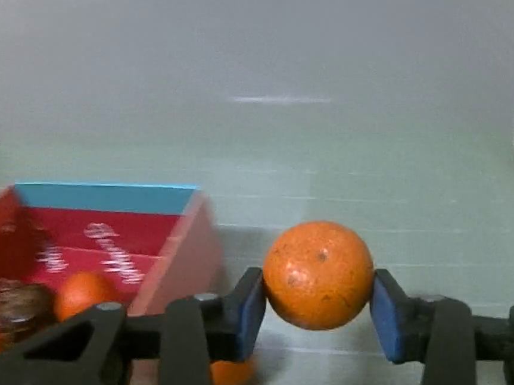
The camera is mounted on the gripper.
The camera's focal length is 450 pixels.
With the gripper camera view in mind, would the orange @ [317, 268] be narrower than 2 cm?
No

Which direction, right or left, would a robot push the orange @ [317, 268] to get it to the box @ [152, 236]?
left

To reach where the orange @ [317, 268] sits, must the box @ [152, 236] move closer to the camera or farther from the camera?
closer

